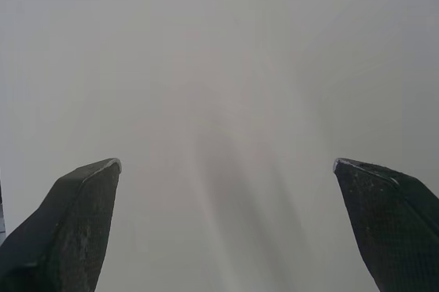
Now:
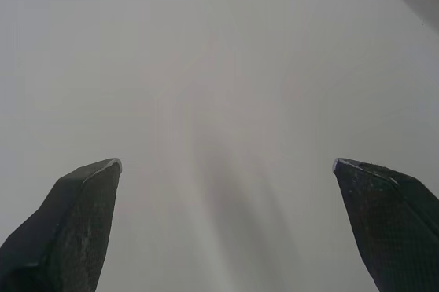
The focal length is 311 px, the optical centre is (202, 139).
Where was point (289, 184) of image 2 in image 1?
[299, 181]
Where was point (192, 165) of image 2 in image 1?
[201, 157]
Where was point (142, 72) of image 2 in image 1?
[152, 60]
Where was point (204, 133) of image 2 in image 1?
[214, 125]
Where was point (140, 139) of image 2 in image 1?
[149, 129]
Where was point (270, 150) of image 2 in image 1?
[281, 145]
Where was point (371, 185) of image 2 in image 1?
on the gripper
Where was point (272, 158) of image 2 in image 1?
[283, 153]
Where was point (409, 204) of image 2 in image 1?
on the gripper
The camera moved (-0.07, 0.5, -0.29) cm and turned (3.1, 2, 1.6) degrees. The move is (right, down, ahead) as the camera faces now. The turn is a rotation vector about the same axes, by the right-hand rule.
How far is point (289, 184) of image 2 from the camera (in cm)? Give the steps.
Match in image 1: (299, 181)
Lens distortion: small
Without the rotation = (299, 181) rotated by (-3.1, -2, -1.6) degrees = (289, 195)
Shift in y = 195 - 184 = 11 px
Pixels from centre = 195 - 139 = 56 px
Depth = (focal length * move down - pixels from centre * move ahead) / shift = (311 * 0.5 - 56 * (-0.29)) / 11 = (155.5 - (-16.24)) / 11 = 171.74 / 11 = 15.6 cm
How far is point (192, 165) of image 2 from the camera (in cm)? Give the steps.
Match in image 1: (201, 157)
Lens distortion: small
Without the rotation = (201, 157) rotated by (-3.1, -2, -1.6) degrees = (191, 174)
Shift in y = 174 - 165 = 9 px, too small to triangulate
Estimated depth: about 17.5 cm
